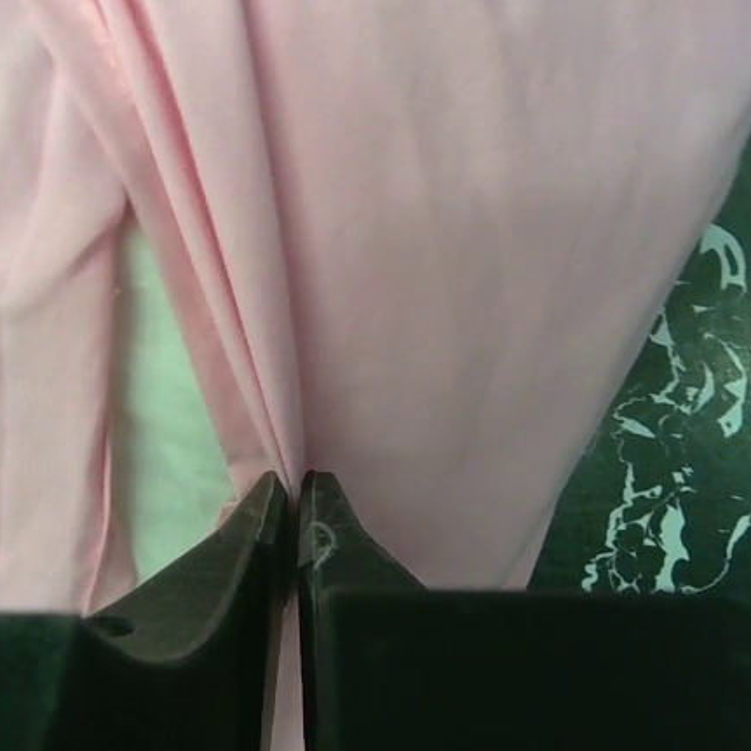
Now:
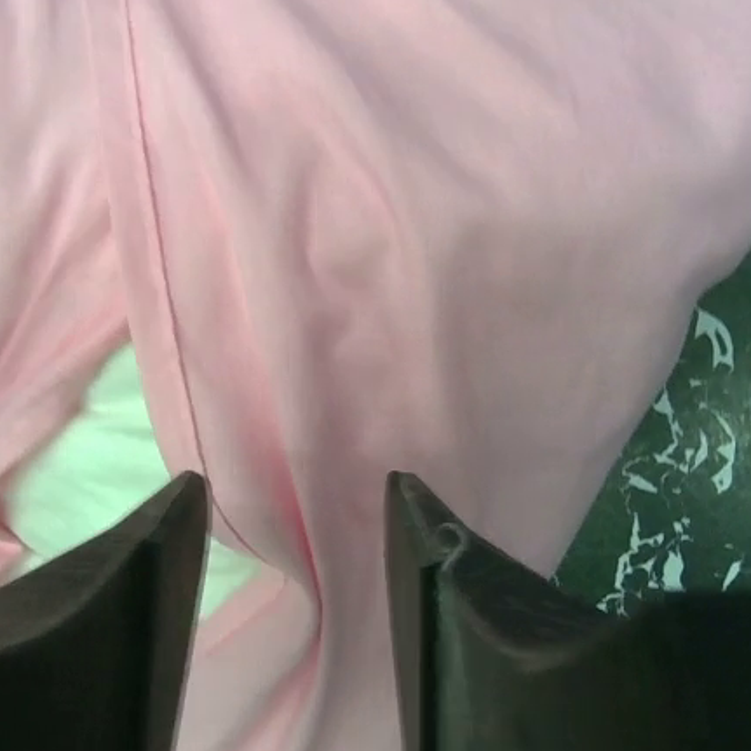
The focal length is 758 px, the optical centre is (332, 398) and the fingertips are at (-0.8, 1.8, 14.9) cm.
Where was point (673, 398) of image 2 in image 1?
[673, 327]
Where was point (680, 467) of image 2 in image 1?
[681, 409]
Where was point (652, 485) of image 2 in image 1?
[649, 429]
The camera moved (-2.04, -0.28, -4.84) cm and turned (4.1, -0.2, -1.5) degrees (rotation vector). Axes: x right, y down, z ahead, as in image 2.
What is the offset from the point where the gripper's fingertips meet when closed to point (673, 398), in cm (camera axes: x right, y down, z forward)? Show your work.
Match in image 1: (673, 327)
Lens distortion: small
Corrected for the turn = (673, 327) rotated by (-4.1, 0.2, 1.5) degrees = (676, 390)
Disparity in y = 390 − 398 = -8 px, too small to triangulate
Depth ≈ 32.5 cm
Right of the camera = (x − centre x) × depth / focal length = (673 − 332) × 32.5 / 758 = 14.6 cm
Down from the camera = (y − centre y) × depth / focal length = (398 − 398) × 32.5 / 758 = 0.0 cm
Offset = (right, down, depth) − fingertips = (14.6, 0.0, 32.5) − (-0.8, 1.8, 14.9) = (15.4, -1.8, 17.6) cm
Between the fingers? no
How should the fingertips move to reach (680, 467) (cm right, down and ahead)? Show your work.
Match in image 1: (681, 409)
Lens distortion: small
Corrected for the turn = (681, 409) rotated by (-4.1, 0.2, 1.5) degrees = (685, 473)
Disparity in y = 473 − 467 = 6 px, too small to triangulate
Depth ≈ 32.9 cm
Right of the camera = (x − centre x) × depth / focal length = (680 − 332) × 32.9 / 758 = 15.1 cm
Down from the camera = (y − centre y) × depth / focal length = (467 − 398) × 32.9 / 758 = 3.0 cm
Offset = (right, down, depth) − fingertips = (15.1, 3.0, 32.9) − (-0.8, 1.8, 14.9) = (15.9, 1.2, 18.0) cm
Between the fingers? no
